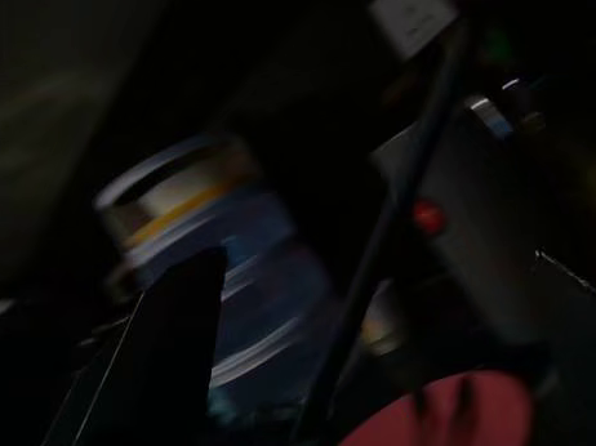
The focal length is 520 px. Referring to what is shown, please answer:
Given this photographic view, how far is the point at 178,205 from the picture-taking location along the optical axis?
68.3 centimetres

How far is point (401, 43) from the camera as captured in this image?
22.52 inches

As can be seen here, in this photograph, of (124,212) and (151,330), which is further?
(124,212)

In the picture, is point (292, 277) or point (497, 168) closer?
point (497, 168)

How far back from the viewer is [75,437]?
6.6cm

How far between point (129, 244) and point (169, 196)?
0.095m

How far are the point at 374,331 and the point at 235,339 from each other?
0.181 metres

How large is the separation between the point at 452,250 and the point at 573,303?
1.310ft

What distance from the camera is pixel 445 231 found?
0.465 meters

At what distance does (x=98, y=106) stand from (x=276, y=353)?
20.10 inches

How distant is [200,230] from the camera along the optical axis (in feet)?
2.226

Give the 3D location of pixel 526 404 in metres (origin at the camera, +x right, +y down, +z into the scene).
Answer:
(0.159, 0.125, 0.353)

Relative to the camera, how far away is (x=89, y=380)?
73 millimetres

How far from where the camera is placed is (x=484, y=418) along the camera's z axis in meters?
0.391

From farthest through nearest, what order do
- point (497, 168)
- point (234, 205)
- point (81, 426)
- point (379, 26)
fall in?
point (234, 205) → point (379, 26) → point (497, 168) → point (81, 426)

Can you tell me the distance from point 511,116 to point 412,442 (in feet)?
0.981

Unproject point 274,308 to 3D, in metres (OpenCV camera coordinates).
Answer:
(-0.030, 0.109, 0.682)

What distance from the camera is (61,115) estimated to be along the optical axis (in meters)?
0.848

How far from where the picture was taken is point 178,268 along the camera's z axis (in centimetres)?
10.0

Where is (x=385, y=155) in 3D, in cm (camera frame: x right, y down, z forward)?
(8.2, -6.5, 47.8)

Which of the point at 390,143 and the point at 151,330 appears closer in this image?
the point at 151,330

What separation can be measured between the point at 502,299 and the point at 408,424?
139 mm

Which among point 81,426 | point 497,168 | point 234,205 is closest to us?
point 81,426
